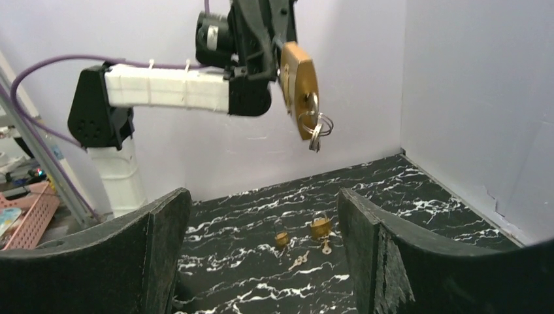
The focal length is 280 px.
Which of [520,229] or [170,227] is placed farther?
[520,229]

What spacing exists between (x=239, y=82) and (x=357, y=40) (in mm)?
523

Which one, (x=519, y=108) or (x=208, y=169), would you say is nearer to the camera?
(x=519, y=108)

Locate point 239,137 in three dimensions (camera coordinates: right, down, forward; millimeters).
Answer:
(-114, -66, 851)

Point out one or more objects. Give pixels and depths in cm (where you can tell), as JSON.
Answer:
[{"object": "ring", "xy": [331, 123]}, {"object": "padlock", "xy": [299, 85], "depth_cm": 17.8}]

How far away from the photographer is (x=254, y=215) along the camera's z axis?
771 millimetres

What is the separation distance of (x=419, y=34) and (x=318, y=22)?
0.274 metres

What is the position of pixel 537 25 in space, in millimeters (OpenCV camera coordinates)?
(445, -230, 481)

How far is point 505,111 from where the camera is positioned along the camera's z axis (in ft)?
1.866

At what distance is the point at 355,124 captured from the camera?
0.903 meters

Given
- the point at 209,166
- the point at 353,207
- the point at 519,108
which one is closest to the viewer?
the point at 353,207

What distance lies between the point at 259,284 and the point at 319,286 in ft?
0.402

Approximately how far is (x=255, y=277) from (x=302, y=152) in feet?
1.438

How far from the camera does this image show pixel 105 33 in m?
0.675

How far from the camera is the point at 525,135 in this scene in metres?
0.539

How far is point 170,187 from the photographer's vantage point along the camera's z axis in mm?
887

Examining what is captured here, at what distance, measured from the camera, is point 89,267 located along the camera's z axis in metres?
0.068

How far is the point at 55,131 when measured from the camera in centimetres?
75.3
